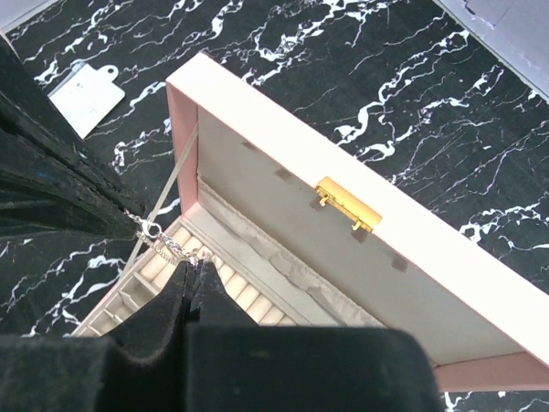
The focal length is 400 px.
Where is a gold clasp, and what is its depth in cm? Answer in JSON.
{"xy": [335, 196], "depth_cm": 18.0}
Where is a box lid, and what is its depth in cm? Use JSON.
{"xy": [493, 301], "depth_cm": 16.5}
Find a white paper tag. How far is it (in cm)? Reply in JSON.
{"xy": [88, 95], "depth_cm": 49.3}
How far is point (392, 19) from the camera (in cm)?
48.7
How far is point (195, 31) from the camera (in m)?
0.510
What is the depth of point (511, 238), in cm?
40.6
